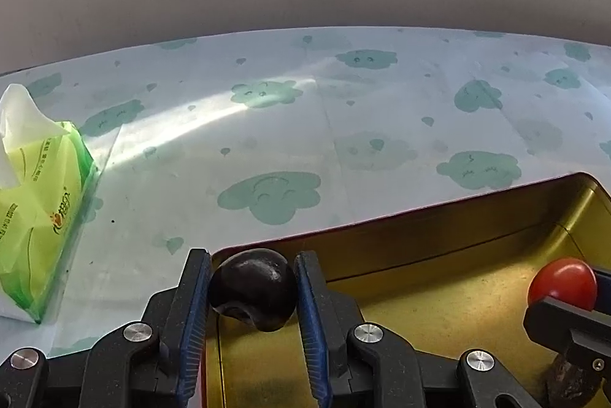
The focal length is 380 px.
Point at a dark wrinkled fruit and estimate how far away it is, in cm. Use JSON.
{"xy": [254, 288], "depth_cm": 10.6}
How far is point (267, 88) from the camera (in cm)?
34.8
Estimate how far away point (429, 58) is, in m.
0.368
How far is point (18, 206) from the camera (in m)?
0.194
